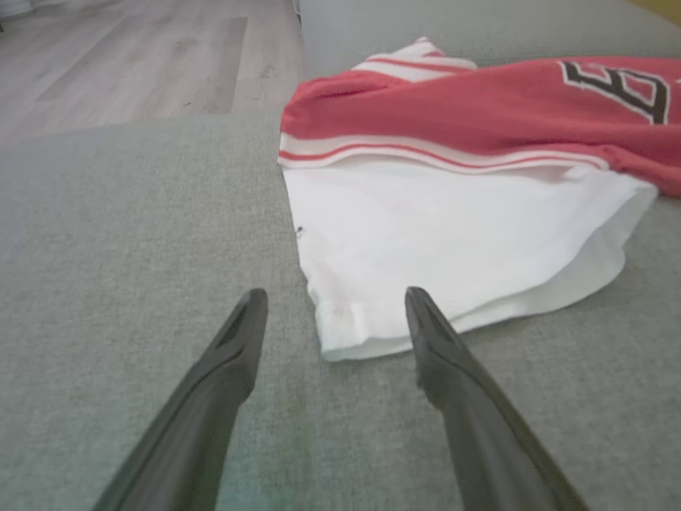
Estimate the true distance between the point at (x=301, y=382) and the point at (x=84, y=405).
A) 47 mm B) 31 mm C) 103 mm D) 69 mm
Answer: D)
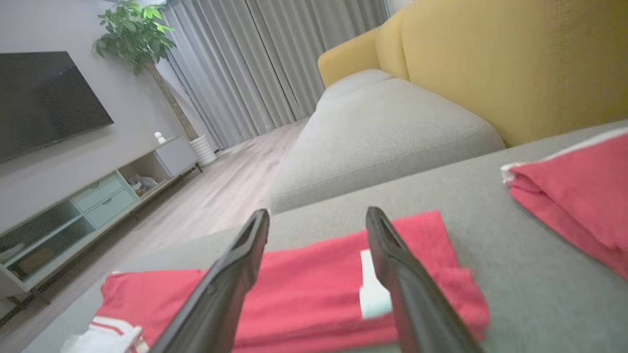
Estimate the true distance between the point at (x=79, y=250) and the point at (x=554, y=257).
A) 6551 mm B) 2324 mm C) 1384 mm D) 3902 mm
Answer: B)
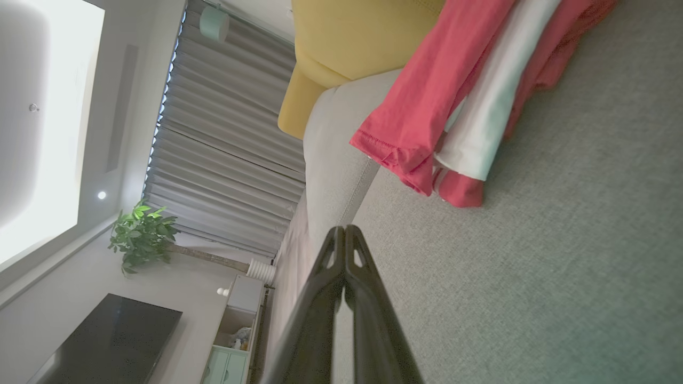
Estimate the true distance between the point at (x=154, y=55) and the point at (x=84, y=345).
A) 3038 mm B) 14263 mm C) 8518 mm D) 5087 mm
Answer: A)
